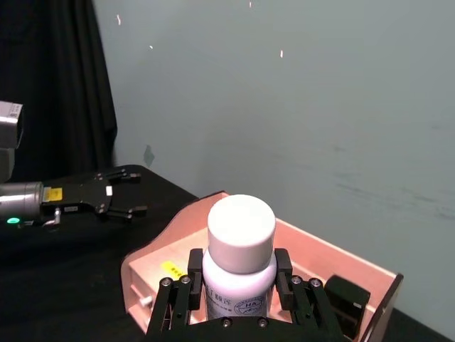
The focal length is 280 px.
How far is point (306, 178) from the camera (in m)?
0.505
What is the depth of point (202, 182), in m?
0.735
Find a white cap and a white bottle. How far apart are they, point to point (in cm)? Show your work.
White cap: pixel (242, 221), depth ≈ 13.5 cm
White bottle: pixel (239, 261), depth ≈ 13.0 cm
Gap in the image plane ≈ 1.8 cm
Depth gap = 13.5 − 13.0 = 0.5 cm
Distance = √(gap in the image plane² + depth gap²) = √(1.8² + 0.5²) = 1.9 cm
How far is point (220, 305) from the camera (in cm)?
14.2
